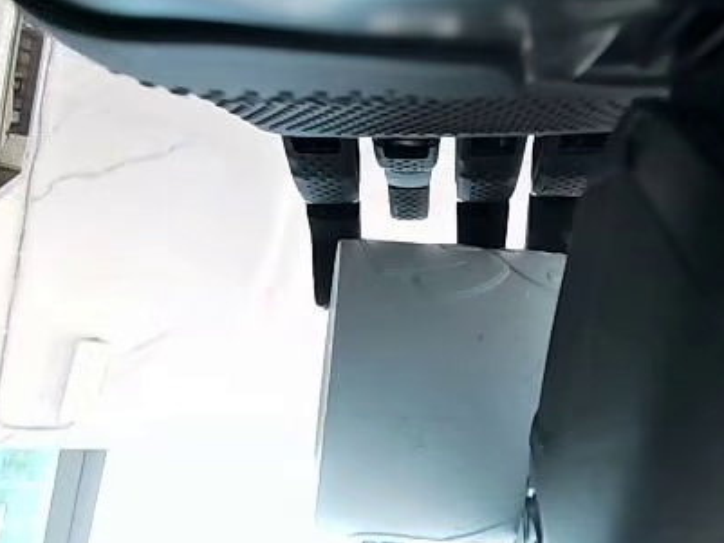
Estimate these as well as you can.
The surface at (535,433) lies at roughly 7.7 centimeters from the camera.
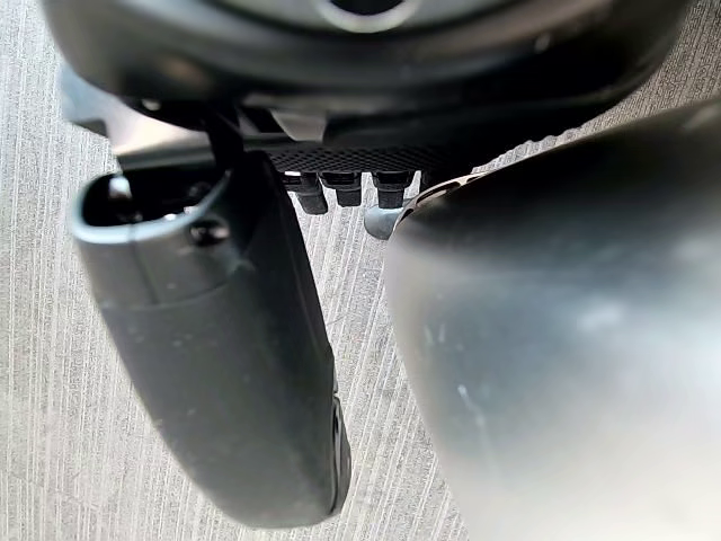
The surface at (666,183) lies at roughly 8.1 centimeters from the camera.
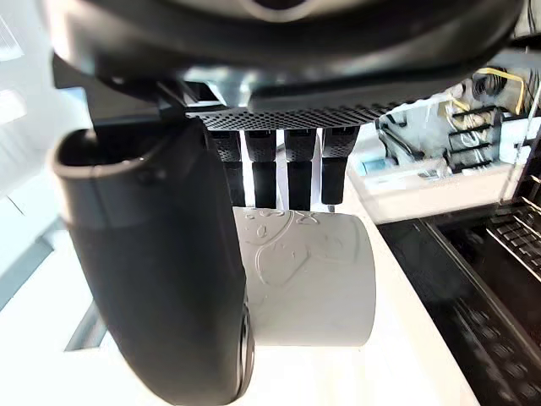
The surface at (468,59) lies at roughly 4.8 centimeters from the camera.
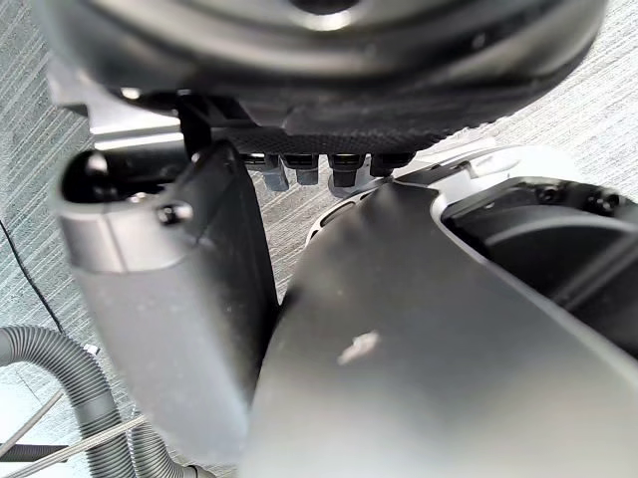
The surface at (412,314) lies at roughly 6.8 centimeters from the camera.
